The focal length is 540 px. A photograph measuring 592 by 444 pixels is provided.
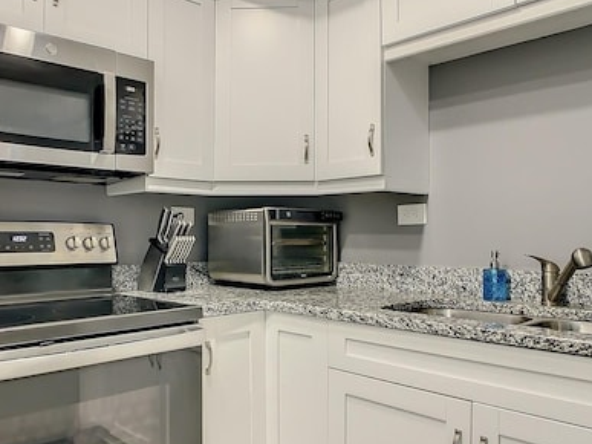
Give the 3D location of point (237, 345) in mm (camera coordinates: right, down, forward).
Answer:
(-204, 427, 1850)

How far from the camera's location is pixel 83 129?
1757 millimetres

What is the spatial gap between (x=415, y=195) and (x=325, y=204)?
1.67 feet

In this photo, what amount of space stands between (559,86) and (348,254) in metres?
1.06

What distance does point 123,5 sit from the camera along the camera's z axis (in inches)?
75.8

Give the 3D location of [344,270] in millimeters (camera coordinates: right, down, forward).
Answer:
(217, 223, 2524)

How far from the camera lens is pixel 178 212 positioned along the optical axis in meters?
2.20

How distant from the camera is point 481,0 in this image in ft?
5.95

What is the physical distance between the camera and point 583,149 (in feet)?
6.23

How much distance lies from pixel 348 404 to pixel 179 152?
112 cm

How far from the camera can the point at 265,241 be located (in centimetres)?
218

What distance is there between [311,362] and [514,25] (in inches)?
48.4

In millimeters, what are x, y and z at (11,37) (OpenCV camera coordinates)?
(-865, -561, 1575)

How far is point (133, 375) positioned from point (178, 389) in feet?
0.57

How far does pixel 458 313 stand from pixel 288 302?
60cm

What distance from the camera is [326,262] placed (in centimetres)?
246

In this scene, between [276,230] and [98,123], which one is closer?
[98,123]

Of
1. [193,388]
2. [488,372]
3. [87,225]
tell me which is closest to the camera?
[488,372]

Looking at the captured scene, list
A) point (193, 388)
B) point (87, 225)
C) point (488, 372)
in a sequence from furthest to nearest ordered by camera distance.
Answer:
point (87, 225), point (193, 388), point (488, 372)

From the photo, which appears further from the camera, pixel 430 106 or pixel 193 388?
pixel 430 106

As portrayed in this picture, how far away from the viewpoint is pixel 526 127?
2.03 meters

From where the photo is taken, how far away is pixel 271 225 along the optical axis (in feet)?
7.25

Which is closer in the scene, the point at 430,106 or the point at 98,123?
the point at 98,123
